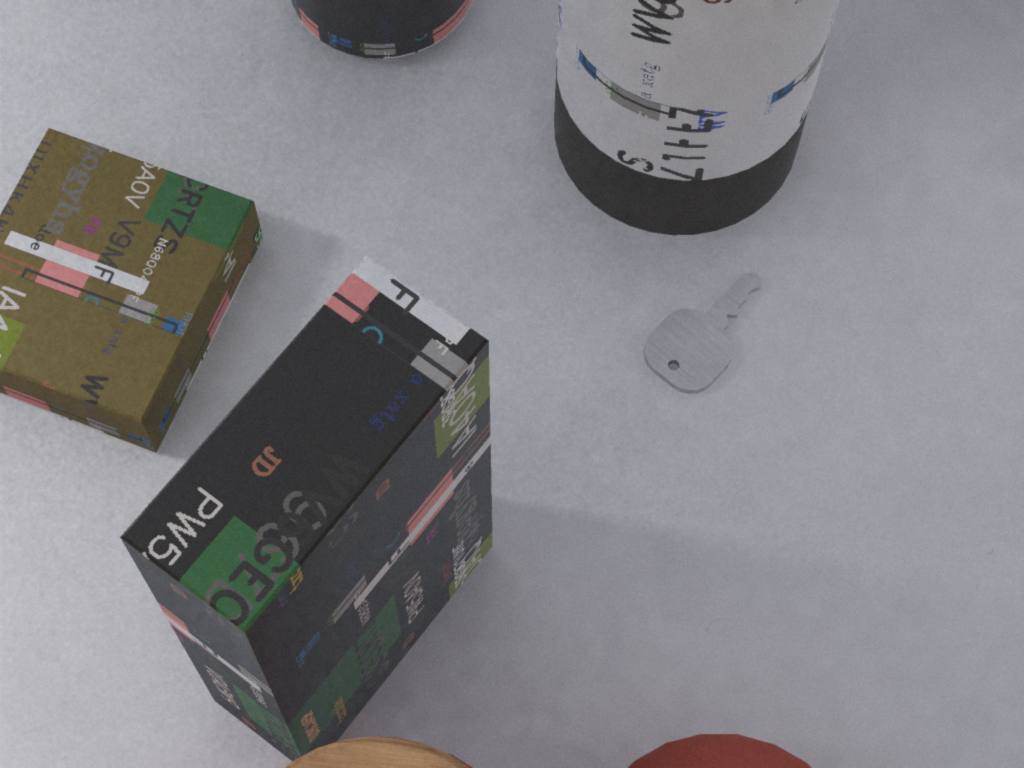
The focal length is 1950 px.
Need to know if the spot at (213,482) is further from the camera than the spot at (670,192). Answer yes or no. No
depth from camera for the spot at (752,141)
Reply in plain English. The camera is 63.1cm from the spot at (752,141).
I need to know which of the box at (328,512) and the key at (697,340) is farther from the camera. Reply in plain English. the key
